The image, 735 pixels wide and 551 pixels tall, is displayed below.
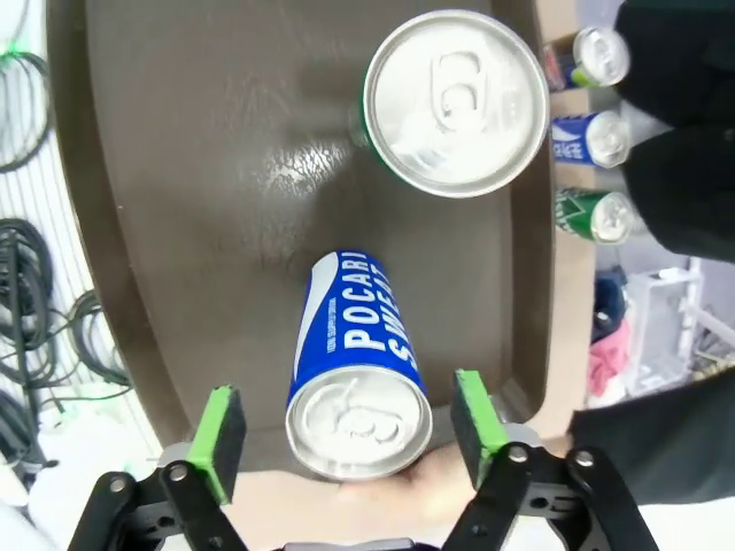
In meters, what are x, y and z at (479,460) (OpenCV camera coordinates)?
(0.031, 0.049, 0.106)

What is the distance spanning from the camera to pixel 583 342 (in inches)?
20.94

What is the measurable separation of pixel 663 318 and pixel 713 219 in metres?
1.454

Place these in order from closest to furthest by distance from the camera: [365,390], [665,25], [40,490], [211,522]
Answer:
1. [211,522]
2. [365,390]
3. [665,25]
4. [40,490]

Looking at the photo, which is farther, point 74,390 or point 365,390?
point 74,390

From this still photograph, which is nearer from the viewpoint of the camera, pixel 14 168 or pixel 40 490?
pixel 40 490

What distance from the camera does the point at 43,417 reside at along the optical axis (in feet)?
2.054

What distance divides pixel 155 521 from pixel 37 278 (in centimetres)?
68.6

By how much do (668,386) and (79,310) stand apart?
2273 millimetres

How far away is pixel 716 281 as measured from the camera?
1.534m

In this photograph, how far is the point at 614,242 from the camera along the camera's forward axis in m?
0.348

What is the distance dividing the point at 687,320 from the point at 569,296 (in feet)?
5.367

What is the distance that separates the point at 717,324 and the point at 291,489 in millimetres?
1851

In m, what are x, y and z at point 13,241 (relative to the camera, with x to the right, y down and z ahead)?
(-0.589, -0.072, 0.511)

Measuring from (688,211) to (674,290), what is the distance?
4.675 feet

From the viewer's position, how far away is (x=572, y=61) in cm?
29.8

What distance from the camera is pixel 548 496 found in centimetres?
9.0

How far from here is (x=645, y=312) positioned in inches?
56.97

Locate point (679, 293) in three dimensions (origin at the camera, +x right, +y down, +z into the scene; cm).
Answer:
(140.4, 3.6, 151.6)

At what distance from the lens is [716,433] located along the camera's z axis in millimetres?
211

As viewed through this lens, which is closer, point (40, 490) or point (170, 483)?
point (170, 483)

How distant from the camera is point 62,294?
588mm

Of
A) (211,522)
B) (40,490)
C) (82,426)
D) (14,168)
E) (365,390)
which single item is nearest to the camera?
(211,522)
